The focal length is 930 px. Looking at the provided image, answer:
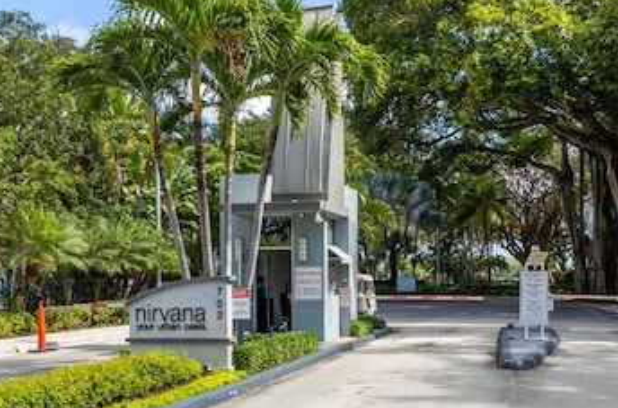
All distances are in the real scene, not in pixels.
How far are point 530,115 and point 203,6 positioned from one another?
2701 cm

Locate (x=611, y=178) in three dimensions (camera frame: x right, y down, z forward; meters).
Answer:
(12.50, -1.01, 40.14)

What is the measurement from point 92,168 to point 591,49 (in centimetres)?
1767

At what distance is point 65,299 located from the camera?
31.7 meters

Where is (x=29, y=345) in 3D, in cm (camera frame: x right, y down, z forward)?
(-647, 329, 2096)

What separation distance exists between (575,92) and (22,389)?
2785cm

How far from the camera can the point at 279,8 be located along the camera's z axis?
14.5 m

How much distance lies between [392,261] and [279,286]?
33.9 meters

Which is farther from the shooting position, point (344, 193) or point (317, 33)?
point (344, 193)

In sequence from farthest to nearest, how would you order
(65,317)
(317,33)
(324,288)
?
(65,317)
(324,288)
(317,33)

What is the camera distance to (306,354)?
17061 mm

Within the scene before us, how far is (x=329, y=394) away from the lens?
12.8m

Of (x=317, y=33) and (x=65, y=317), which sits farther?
(x=65, y=317)

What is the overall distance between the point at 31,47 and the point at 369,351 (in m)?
21.9

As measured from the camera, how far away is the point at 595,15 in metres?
32.1

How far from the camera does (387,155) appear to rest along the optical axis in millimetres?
39775

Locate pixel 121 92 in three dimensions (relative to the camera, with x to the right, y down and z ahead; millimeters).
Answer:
(-3208, -1907, 15765)

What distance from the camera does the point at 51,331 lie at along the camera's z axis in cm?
2575

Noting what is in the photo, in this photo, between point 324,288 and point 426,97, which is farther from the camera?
point 426,97

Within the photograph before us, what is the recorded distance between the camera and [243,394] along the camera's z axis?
12840 millimetres

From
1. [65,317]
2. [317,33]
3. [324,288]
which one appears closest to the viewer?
[317,33]

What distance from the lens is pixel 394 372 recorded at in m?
15.4

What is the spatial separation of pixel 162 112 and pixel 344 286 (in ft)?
23.6
